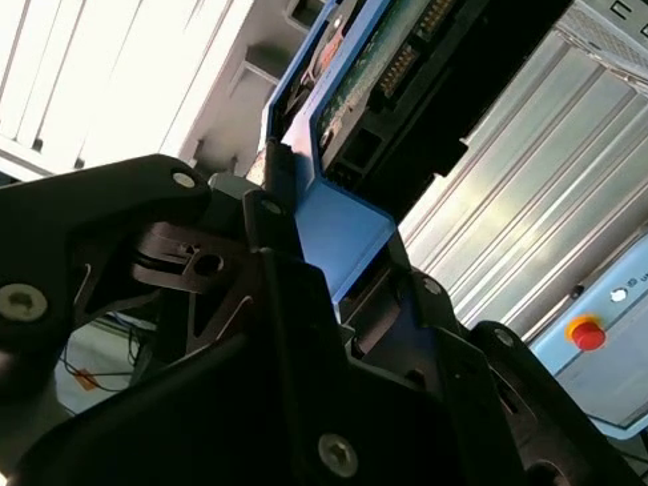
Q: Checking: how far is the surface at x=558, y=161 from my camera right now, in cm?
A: 50.5cm
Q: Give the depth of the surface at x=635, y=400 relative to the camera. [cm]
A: 64.8cm
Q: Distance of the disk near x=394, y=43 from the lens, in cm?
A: 12.2cm
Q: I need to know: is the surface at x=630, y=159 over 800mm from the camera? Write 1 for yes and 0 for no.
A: 0
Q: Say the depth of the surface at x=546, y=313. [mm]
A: 608mm
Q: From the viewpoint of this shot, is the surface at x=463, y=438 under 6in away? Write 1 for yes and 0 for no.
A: 1
